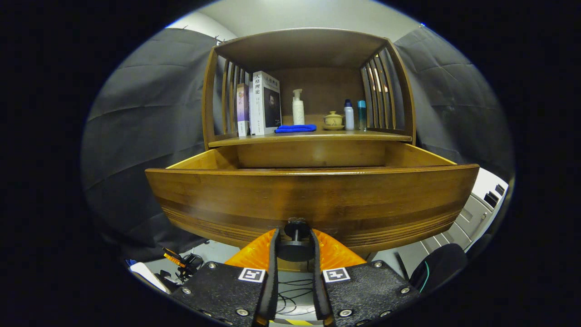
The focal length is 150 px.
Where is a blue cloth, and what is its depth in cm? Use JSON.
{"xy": [283, 128], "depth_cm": 51.1}
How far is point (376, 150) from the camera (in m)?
0.40
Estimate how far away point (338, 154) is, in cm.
42.4
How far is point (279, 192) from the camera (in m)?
0.15
